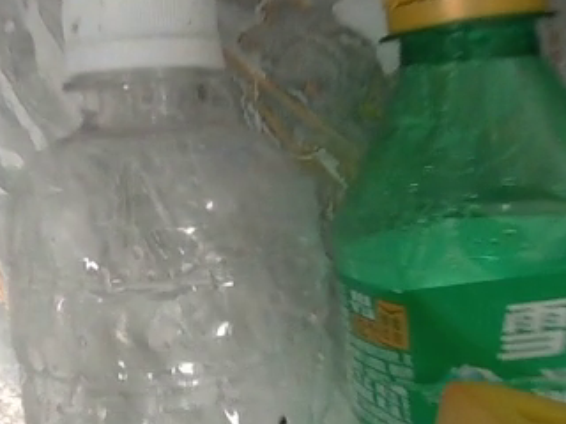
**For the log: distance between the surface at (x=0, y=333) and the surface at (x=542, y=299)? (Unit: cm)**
12.1 centimeters.

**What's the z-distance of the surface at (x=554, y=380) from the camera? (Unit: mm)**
122 millimeters.

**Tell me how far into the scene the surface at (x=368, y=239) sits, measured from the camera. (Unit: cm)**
13.7 centimeters.

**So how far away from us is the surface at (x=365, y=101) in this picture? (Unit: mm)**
171 millimeters.

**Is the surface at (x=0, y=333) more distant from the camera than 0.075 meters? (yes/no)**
Yes.

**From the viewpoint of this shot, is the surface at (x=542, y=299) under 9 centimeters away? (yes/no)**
No.

